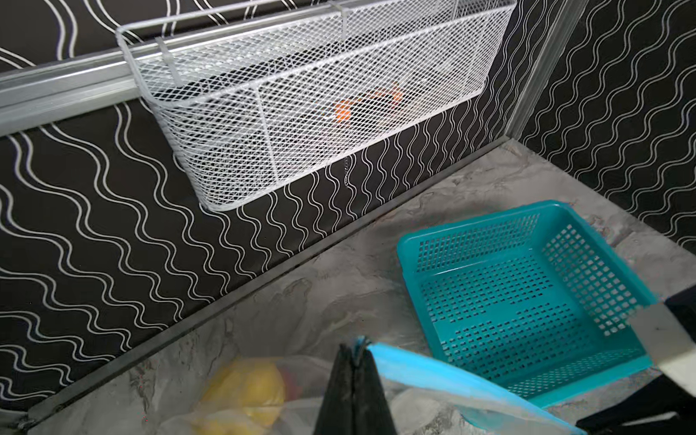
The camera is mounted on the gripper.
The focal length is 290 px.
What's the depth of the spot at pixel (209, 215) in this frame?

Roughly 440 millimetres.

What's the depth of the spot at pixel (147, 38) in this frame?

Roughly 266 millimetres.

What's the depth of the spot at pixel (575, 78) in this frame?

Roughly 662 millimetres.

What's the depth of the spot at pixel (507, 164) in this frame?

Roughly 743 millimetres.

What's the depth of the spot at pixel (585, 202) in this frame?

Roughly 661 millimetres.

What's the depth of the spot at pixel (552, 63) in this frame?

Roughly 685 millimetres.

